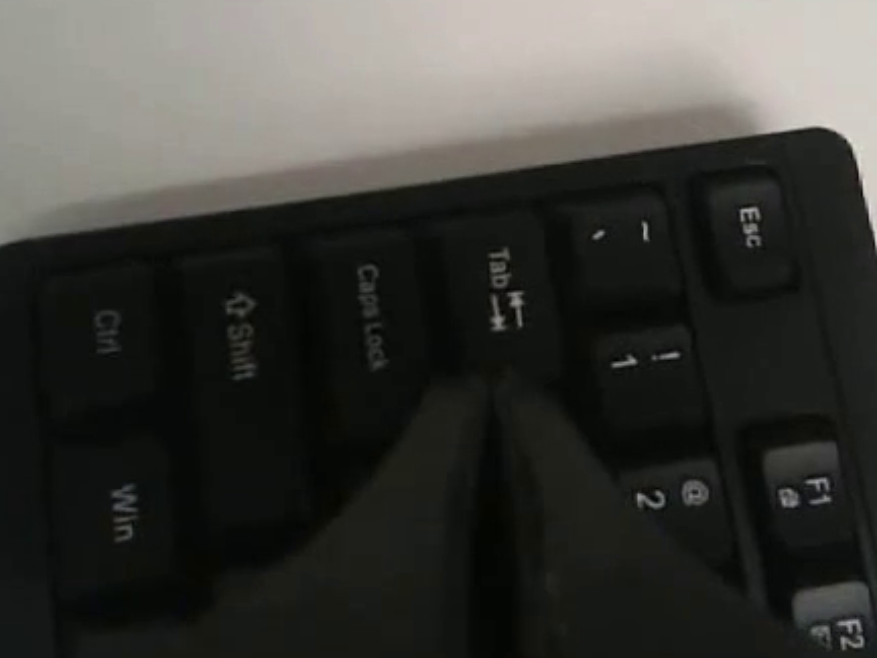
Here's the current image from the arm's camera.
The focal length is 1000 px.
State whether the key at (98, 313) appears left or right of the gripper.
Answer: left
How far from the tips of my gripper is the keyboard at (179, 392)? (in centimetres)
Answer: 5.0 cm
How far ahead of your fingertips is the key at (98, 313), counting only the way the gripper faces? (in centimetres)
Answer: 3.0 cm
